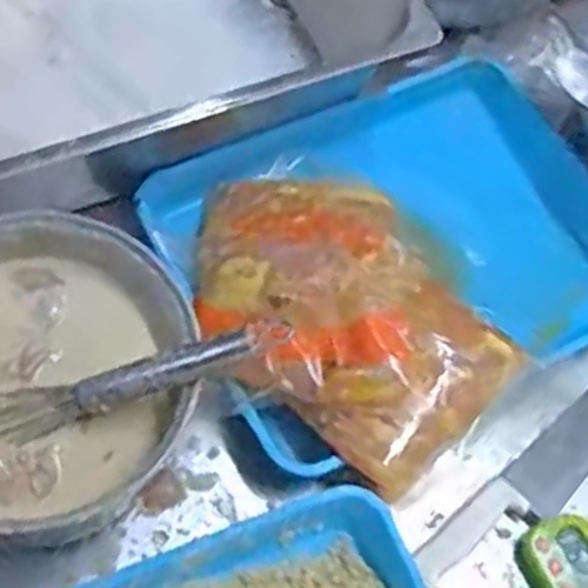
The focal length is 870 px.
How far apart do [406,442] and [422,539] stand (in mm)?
85

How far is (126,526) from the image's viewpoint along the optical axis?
2.238 ft

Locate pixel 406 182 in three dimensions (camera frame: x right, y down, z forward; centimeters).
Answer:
(10.8, -10.9, 85.9)

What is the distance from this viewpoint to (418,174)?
0.861m

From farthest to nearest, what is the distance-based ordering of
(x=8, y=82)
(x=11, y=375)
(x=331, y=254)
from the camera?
1. (x=8, y=82)
2. (x=331, y=254)
3. (x=11, y=375)

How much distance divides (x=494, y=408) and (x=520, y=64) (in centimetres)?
38.8

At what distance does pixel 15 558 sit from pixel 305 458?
23.1 cm

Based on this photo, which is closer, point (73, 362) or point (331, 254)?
point (73, 362)

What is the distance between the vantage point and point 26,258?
0.654 metres

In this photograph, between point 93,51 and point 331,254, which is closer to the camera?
point 331,254

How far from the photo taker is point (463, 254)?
2.819 ft

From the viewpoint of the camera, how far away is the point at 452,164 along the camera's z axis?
865mm

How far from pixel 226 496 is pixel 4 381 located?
0.662 ft

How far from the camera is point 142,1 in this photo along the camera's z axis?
0.872 meters

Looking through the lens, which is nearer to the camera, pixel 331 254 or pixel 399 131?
pixel 331 254

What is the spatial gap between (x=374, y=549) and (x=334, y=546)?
0.030 meters

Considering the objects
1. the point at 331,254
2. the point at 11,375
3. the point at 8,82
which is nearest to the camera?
the point at 11,375

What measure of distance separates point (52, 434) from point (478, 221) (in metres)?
0.462

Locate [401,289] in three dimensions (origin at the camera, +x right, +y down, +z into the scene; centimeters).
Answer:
(8.8, -0.4, 74.0)

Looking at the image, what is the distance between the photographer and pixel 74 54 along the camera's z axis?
0.848 m

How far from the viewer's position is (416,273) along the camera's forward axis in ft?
2.498

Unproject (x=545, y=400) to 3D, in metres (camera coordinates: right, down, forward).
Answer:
(0.217, 0.092, 0.799)

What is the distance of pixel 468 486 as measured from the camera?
735 millimetres
